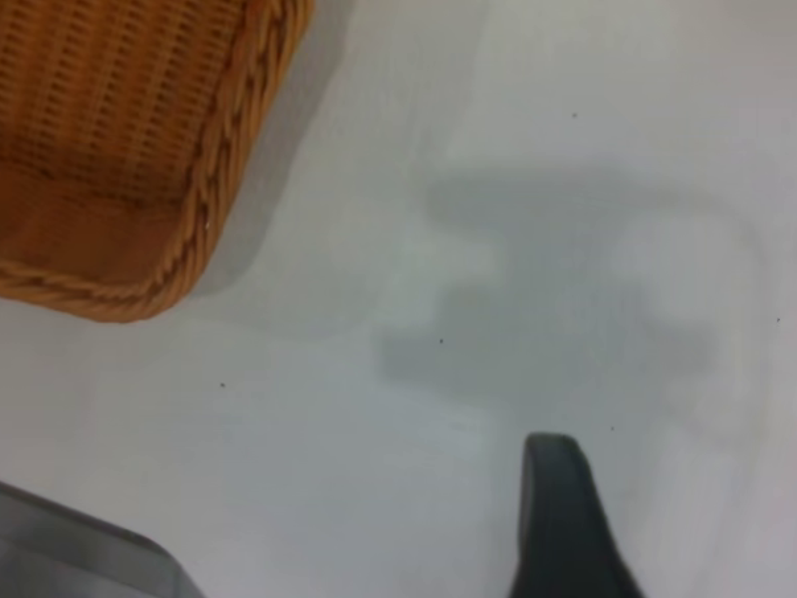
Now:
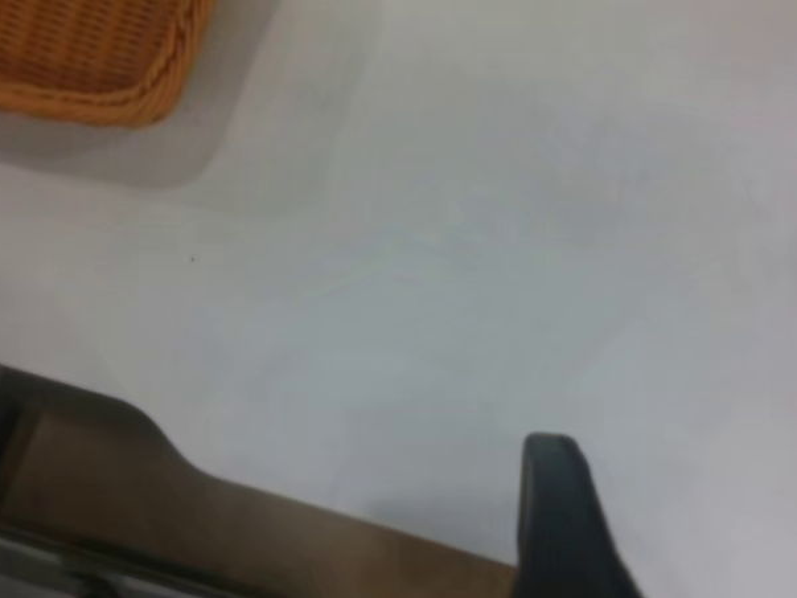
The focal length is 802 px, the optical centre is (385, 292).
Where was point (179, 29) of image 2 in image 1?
[200, 202]
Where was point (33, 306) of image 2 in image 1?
[48, 428]
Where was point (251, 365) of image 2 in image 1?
[288, 512]
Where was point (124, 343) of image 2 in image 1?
[149, 476]
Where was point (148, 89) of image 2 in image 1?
[161, 285]
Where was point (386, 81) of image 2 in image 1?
[469, 175]
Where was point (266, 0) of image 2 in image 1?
[323, 56]
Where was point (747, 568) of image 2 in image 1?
out of view
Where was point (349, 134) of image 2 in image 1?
[417, 243]
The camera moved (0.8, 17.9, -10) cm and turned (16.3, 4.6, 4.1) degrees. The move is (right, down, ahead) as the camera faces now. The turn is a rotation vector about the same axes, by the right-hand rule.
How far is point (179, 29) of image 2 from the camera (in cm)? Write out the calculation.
In image 1: (200, 202)
Lens distortion: small
Without the rotation = (200, 202) rotated by (-16.3, -4.6, -4.1) degrees = (130, 449)
Shift in y = 449 - 29 = 420 px
Pixels from centre = 449 - 292 = 157 px
Depth = (focal length * move down - pixels from centre * move ahead) / shift = (802 * 17.9 - 157 * (-10)) / 420 = (14355.8 - (-1570)) / 420 = 15925.8 / 420 = 37.9 cm
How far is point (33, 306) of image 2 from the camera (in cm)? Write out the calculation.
In image 1: (48, 428)
Lens distortion: small
Without the rotation = (48, 428) rotated by (-16.3, -4.6, -4.1) degrees = (-50, 724)
Shift in y = 724 - 306 = 418 px
Pixels from centre = 724 - 292 = 432 px
Depth = (focal length * move down - pixels from centre * move ahead) / shift = (802 * 17.9 - 432 * (-10)) / 418 = (14355.8 - (-4320)) / 418 = 18675.8 / 418 = 44.7 cm
